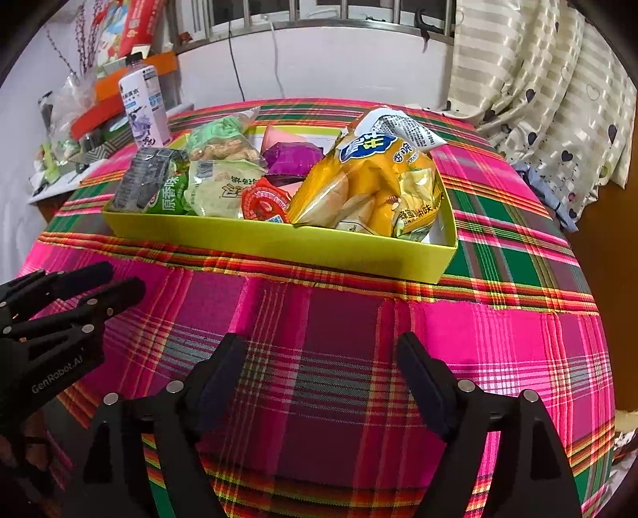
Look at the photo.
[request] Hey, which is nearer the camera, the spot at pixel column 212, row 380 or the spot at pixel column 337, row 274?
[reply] the spot at pixel column 212, row 380
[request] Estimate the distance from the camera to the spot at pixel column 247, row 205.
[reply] 145 millimeters
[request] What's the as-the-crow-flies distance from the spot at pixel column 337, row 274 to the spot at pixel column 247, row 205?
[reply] 71 millimeters
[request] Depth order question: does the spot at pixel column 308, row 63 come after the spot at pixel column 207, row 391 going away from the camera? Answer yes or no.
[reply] yes
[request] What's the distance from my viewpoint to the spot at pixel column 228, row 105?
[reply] 449 millimeters
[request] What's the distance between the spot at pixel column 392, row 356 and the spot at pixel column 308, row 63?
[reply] 741 millimeters
